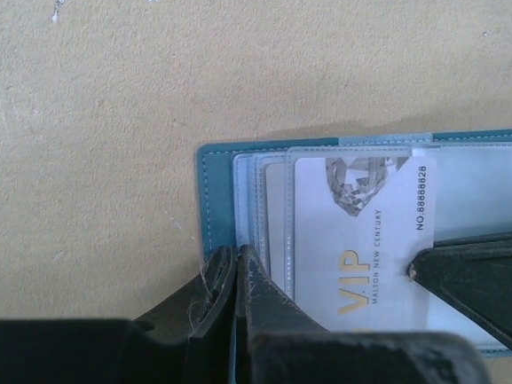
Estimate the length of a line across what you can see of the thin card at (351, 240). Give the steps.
Physical span ~ 5.5 cm
Edges: (293, 240), (432, 242)
Span in the image = sqrt((432 - 293)**2 + (242 - 240)**2) = 139 px
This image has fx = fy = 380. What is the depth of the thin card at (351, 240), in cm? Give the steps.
Depth = focal length * physical span / span in the image = 380 * 5.5 / 139 = 15.0 cm
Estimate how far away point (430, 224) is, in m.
0.148
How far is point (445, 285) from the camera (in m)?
0.143
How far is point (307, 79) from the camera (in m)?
0.156
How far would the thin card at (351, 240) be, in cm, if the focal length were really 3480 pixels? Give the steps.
Depth = focal length * physical span / span in the image = 3480 * 5.5 / 139 = 137.7 cm
